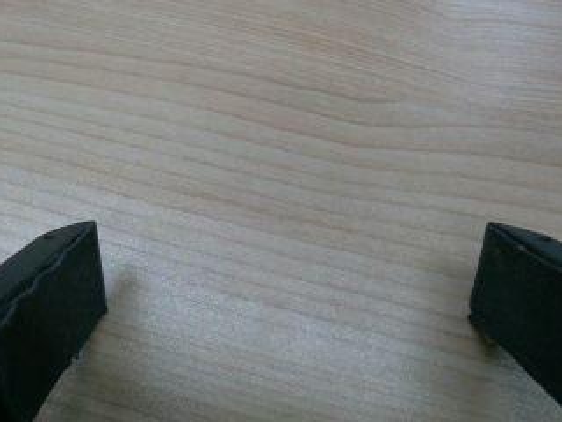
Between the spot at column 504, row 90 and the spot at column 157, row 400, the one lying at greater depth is the spot at column 504, row 90.
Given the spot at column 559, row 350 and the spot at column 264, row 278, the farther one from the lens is the spot at column 264, row 278.
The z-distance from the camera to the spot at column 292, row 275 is 9.9 centimeters.
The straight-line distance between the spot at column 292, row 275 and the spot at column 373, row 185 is 3.6 centimeters.
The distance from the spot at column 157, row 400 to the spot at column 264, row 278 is 3.7 centimeters.
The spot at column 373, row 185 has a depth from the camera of 11.2 centimeters.
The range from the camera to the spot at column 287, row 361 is 9.0 centimeters.
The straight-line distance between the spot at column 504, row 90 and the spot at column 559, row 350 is 9.5 centimeters.
